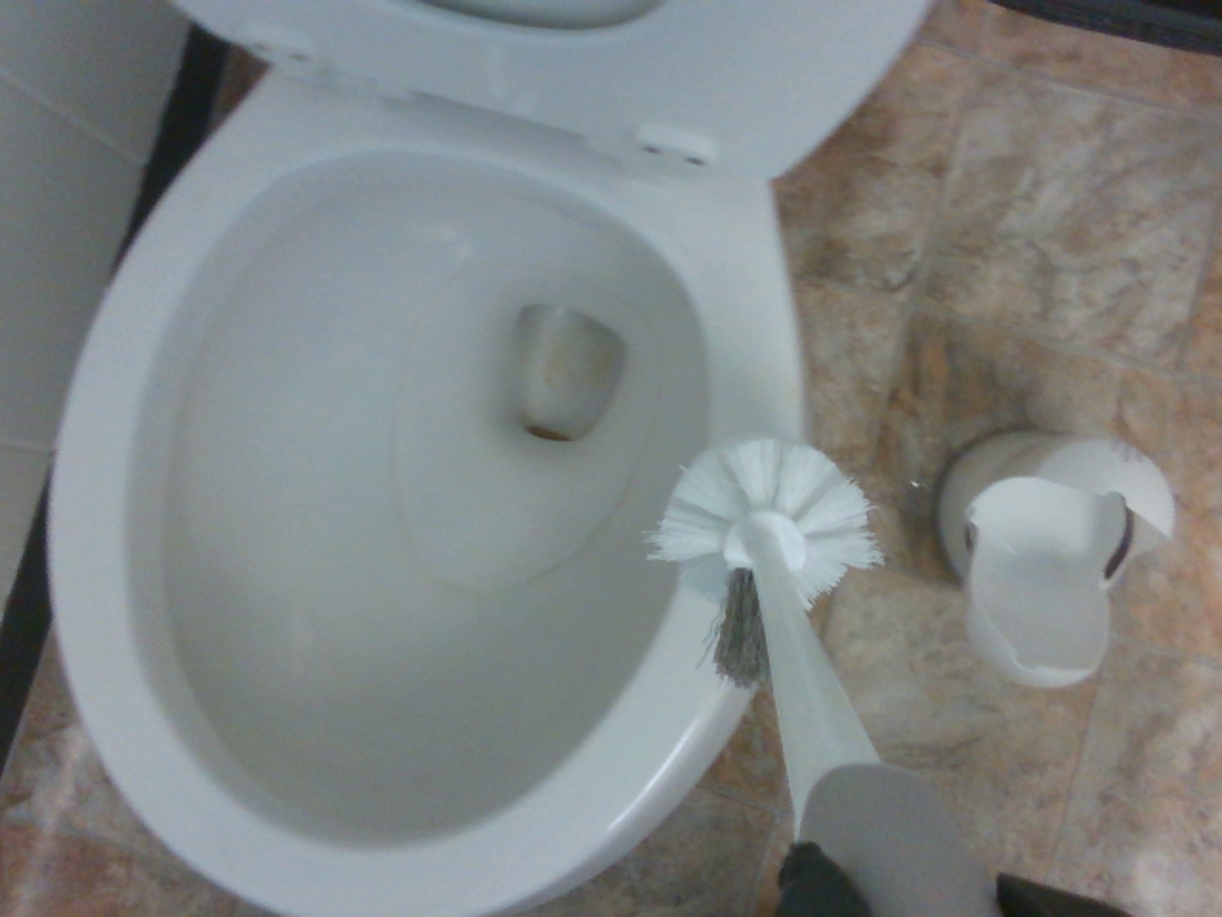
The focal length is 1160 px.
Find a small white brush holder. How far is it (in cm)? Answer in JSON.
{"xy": [1045, 514], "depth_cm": 72.4}
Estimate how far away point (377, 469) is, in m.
0.734
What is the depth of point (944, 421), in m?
0.859
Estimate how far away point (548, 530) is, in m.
0.726
